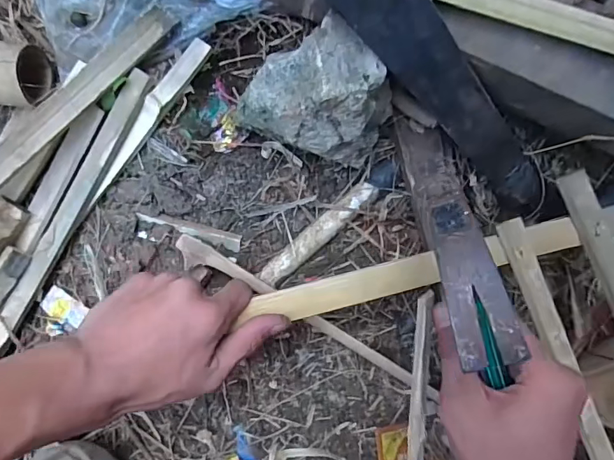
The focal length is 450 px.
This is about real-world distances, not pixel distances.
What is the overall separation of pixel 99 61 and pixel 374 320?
0.992 feet

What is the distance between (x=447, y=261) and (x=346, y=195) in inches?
6.85

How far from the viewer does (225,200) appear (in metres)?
0.375

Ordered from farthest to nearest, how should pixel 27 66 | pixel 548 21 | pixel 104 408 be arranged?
1. pixel 27 66
2. pixel 548 21
3. pixel 104 408

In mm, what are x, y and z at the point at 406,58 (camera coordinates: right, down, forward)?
(63, -109, 295)

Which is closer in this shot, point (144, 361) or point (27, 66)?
point (144, 361)

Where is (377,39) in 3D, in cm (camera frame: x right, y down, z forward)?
(4.3, -11.7, 28.3)

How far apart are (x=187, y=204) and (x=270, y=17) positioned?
6.37 inches

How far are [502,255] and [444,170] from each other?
0.262 ft

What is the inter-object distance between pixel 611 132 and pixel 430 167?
12.0 cm

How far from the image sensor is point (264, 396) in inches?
15.16

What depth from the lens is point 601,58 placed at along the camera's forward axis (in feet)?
0.988

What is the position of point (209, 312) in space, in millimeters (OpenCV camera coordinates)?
(-60, 51, 272)

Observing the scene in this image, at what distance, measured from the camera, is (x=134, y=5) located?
34.0 centimetres

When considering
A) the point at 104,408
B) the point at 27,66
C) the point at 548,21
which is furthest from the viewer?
the point at 27,66

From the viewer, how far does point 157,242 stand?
37.1cm

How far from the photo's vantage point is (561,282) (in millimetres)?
427

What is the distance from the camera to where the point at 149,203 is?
0.366 metres

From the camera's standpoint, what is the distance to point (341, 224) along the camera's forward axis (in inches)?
15.10

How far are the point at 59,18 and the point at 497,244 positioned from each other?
0.369m

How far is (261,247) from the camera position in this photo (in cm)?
38.1

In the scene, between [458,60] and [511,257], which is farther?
[511,257]
